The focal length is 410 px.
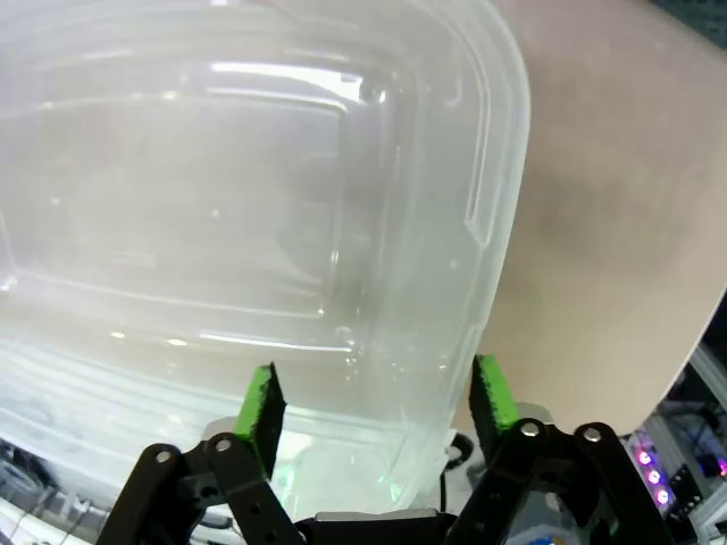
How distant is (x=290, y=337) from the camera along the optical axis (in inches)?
9.06

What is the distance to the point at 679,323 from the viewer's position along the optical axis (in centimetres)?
21.8

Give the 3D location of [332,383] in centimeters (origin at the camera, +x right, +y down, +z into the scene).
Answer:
(-1.9, 6.1, 23.9)

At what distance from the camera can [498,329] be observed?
0.224m

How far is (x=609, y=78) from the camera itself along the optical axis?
15.4 centimetres

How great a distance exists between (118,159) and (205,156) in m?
0.052

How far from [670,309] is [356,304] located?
20.1cm

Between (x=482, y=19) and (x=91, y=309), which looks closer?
(x=482, y=19)

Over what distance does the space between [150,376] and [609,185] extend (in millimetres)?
296

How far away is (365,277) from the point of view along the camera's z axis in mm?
211

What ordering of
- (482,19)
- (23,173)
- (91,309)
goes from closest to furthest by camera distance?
(482,19), (23,173), (91,309)

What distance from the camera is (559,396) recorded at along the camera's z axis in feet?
0.815

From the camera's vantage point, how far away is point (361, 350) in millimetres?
230

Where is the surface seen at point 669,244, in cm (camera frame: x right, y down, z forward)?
(17.7, -2.1, 19.3)

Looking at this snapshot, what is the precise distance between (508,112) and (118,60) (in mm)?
187

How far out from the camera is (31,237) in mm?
205

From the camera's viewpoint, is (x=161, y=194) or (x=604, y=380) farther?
(x=604, y=380)
